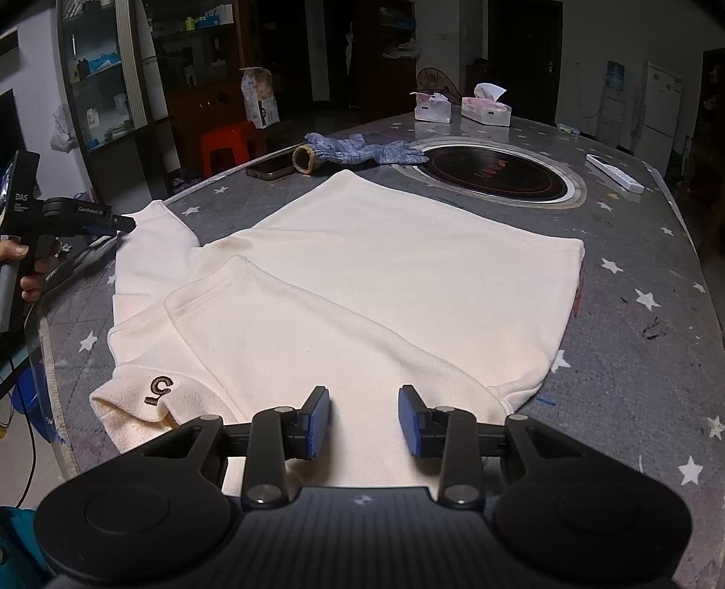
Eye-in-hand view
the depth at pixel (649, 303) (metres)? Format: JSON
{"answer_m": 0.220}
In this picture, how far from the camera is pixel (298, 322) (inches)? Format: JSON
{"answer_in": 8.0}
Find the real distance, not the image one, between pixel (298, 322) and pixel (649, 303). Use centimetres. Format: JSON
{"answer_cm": 29.7}
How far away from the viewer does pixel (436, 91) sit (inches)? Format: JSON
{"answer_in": 131.8}
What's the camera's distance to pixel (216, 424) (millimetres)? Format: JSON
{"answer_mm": 79}
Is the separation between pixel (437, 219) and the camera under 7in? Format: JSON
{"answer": false}
